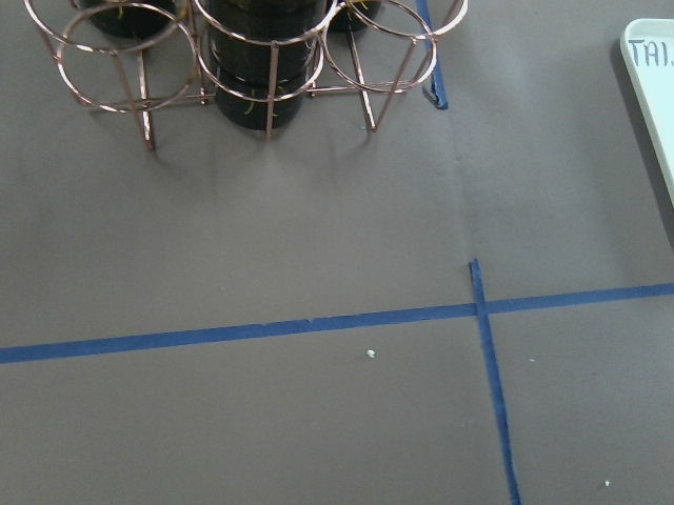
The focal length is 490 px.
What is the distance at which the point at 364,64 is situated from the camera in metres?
0.425

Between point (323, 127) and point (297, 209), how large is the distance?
0.250ft

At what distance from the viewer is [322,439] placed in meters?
0.331

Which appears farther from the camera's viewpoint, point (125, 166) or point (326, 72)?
point (326, 72)

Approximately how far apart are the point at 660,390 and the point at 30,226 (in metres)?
0.488

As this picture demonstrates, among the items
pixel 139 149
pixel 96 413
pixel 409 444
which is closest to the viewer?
pixel 96 413

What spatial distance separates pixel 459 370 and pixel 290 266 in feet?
0.483

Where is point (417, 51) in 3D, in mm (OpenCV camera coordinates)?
(72, -184, 441)

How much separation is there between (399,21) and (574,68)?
17.5cm

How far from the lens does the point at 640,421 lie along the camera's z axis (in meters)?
0.378

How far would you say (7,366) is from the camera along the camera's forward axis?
307mm

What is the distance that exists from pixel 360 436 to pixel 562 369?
0.168 metres

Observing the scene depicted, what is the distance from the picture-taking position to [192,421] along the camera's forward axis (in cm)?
31.9

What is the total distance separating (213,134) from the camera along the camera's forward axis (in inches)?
14.93

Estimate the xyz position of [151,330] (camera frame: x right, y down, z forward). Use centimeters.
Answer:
(-12.5, 5.1, 33.0)

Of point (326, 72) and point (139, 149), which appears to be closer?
point (139, 149)

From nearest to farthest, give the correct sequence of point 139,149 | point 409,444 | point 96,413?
1. point 96,413
2. point 409,444
3. point 139,149

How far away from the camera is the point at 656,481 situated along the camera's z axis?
0.367m

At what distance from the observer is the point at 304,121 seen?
1.305 feet

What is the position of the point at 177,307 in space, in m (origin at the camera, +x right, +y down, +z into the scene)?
(-0.110, 0.036, 0.337)

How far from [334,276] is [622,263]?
0.251 metres

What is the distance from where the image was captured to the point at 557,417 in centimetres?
36.7

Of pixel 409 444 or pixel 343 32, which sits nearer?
pixel 409 444
